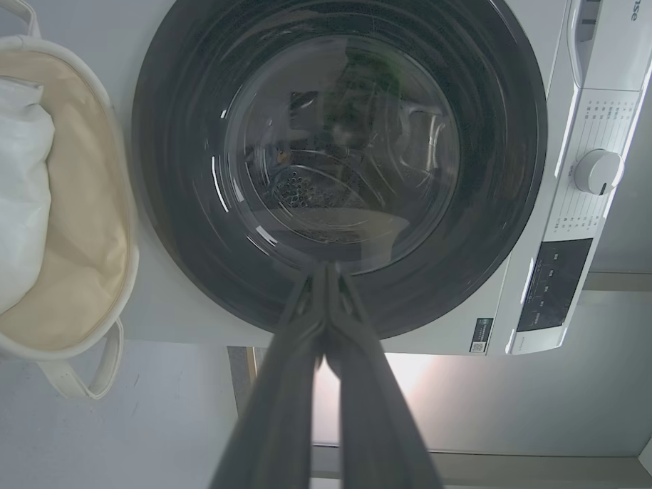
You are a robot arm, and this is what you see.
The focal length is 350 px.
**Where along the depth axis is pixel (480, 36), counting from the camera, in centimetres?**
Roughly 34.7 cm.

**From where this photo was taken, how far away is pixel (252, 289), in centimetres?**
That's 49.2 cm.

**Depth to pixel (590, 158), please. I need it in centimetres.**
Roughly 40.5 cm from the viewpoint.

